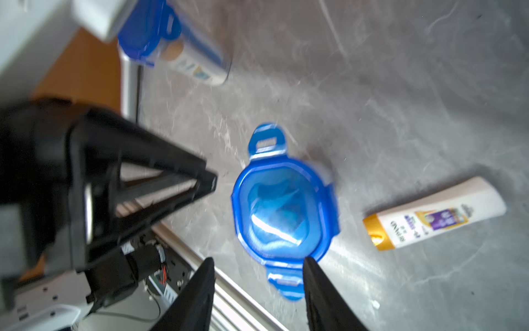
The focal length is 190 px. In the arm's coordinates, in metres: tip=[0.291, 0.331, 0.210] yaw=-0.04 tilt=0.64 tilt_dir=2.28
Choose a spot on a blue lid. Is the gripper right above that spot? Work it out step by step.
Blue lid: pixel (283, 202)
Going straight down, the gripper lands at: (289, 233)
Offset right in the image ≈ -0.004 m
Offset up in the image ≈ 0.021 m
Image right, in the arm's axes = (cos(yaw), sin(yaw)) = (cos(-0.04), sin(-0.04)) = (0.999, -0.040)
Image up, in the arm's axes = (-sin(yaw), cos(yaw)) = (0.040, 0.999)
Move = offset right × image right + offset up × image up = -0.004 × (0.999, -0.040) + 0.021 × (0.040, 0.999) = (-0.003, 0.021) m
New position = tip + move = (0.291, 0.331) + (-0.003, 0.021) = (0.288, 0.352) m
Length of the move = √((-0.003)² + 0.021²) = 0.021 m
Lined up (within 0.02 m)? 0.021 ≥ 0.02, so no
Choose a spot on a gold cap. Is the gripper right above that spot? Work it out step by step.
Gold cap: pixel (381, 240)
Going straight down, the gripper lands at: (289, 233)
Offset right in the image ≈ 0.073 m
Offset up in the image ≈ -0.038 m
Image right, in the arm's axes = (cos(yaw), sin(yaw)) = (cos(-0.04), sin(-0.04)) = (0.999, -0.040)
Image up, in the arm's axes = (-sin(yaw), cos(yaw)) = (0.040, 0.999)
Move = offset right × image right + offset up × image up = 0.073 × (0.999, -0.040) + (-0.038) × (0.040, 0.999) = (0.071, -0.041) m
New position = tip + move = (0.291, 0.331) + (0.071, -0.041) = (0.362, 0.290) m
Length of the move = √(0.071² + (-0.041)²) = 0.082 m
Lined up (within 0.02 m)? 0.082 ≥ 0.02, so no
